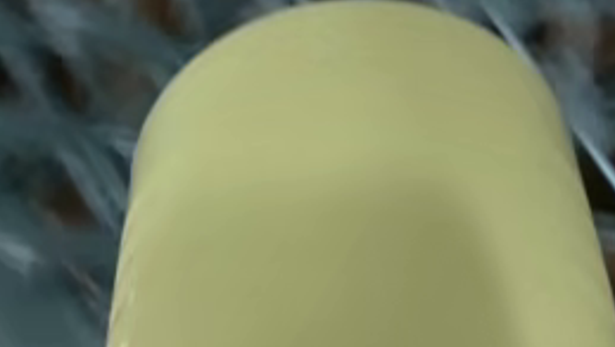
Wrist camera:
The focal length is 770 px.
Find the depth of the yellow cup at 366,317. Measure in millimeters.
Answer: Around 75 millimeters
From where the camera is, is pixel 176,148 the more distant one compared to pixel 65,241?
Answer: No
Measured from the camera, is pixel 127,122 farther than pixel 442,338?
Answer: Yes
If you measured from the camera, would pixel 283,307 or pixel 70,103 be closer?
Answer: Pixel 283,307
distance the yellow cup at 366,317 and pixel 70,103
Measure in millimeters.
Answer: Around 284 millimeters
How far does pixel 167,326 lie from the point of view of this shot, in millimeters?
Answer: Around 82 millimeters
